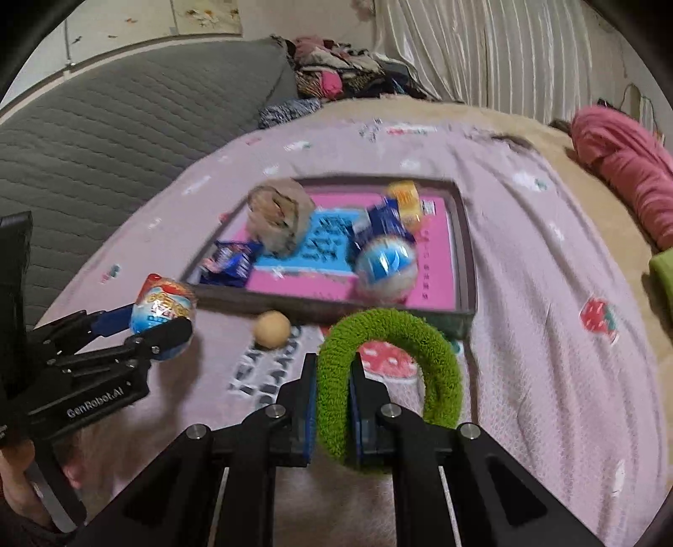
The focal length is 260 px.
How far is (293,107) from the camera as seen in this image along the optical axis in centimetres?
100.5

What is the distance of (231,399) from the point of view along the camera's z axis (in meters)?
0.185

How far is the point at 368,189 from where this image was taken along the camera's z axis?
1.170 feet

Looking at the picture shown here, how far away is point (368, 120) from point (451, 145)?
34.4 centimetres

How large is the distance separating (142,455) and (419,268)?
0.320m

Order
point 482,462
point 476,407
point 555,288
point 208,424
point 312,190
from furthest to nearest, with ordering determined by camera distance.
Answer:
point 312,190, point 555,288, point 208,424, point 476,407, point 482,462

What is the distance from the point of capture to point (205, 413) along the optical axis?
17.7 cm

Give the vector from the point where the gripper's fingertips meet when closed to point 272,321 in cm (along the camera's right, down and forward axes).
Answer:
(-5.5, -1.2, 9.0)

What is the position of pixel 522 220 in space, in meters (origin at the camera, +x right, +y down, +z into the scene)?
(0.255, -0.100, 0.271)

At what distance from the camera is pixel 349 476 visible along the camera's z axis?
0.434 ft

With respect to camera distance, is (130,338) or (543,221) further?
(543,221)

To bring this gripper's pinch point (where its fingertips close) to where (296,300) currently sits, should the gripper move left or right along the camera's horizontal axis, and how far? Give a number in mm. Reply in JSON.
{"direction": "left", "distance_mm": 33}

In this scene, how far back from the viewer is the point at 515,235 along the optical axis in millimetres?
255

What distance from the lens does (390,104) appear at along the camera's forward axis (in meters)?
1.005

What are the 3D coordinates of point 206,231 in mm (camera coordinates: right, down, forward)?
(-204, -100, 369)

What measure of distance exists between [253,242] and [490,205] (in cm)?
32.0

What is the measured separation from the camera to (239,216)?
357mm

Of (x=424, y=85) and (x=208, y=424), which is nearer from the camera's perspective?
(x=208, y=424)

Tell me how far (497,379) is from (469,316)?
0.054 m

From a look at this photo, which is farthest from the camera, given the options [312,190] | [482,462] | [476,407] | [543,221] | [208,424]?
[312,190]

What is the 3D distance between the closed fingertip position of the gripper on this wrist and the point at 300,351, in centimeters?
8.8

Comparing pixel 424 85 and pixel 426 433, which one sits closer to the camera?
pixel 426 433

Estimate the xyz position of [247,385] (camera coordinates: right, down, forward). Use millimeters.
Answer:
(-71, 75, 193)

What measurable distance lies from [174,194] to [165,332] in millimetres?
546

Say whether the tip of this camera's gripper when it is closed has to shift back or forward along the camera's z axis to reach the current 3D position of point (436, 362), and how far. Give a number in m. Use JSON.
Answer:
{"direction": "back", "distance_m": 0.028}

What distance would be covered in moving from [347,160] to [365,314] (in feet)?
1.361

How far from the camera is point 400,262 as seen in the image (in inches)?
7.29
